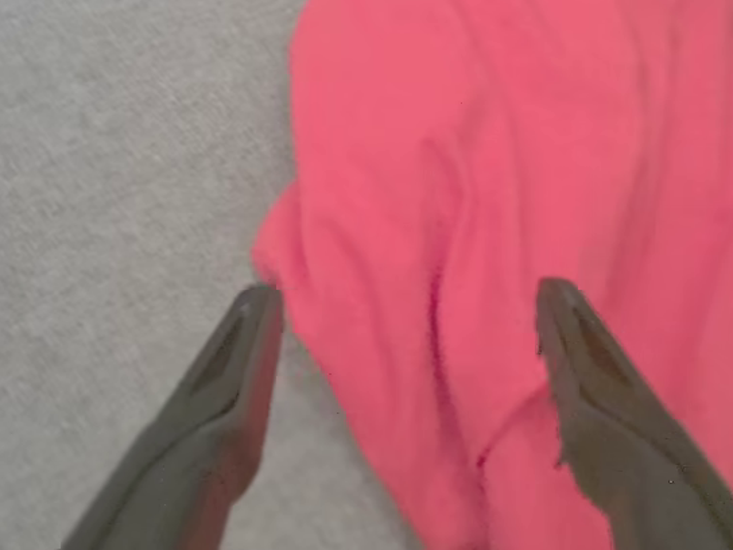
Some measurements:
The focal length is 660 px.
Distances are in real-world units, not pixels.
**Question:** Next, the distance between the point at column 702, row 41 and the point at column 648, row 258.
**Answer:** 4.0 inches.

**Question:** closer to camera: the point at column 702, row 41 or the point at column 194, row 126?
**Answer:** The point at column 194, row 126.

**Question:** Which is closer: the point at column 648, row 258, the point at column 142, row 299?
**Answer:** The point at column 142, row 299.

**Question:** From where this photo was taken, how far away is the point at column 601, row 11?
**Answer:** 9.1 inches.

